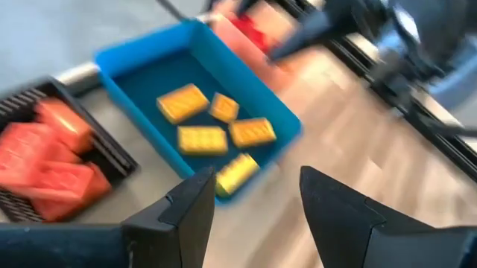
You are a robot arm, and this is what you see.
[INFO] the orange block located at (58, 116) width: 2.9 cm.
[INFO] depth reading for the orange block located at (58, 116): 27.1 cm.
